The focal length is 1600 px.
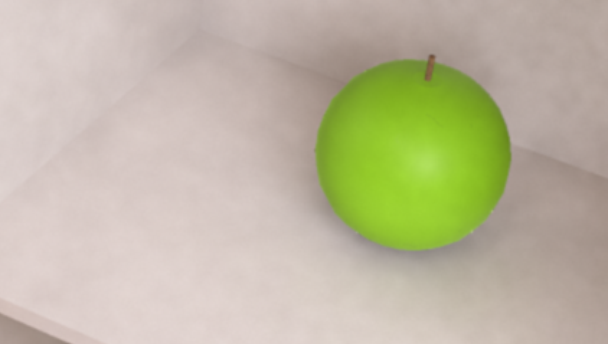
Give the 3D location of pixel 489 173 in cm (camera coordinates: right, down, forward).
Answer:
(6.9, 0.1, 59.2)

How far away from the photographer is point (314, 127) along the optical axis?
0.69 m

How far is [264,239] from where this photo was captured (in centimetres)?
62.0

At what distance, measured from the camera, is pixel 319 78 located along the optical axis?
71.8 cm

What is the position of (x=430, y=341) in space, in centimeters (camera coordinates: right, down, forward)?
(4.6, 6.2, 58.3)

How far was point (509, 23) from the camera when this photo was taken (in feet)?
2.18

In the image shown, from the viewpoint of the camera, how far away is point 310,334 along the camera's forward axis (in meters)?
0.58

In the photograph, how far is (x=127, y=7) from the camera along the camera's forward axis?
0.66m

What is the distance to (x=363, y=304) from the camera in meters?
0.60

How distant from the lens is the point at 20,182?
0.63 metres

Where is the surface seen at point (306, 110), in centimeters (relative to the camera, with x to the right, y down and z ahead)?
(0.1, -2.7, 69.6)

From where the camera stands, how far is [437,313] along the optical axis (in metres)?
0.60
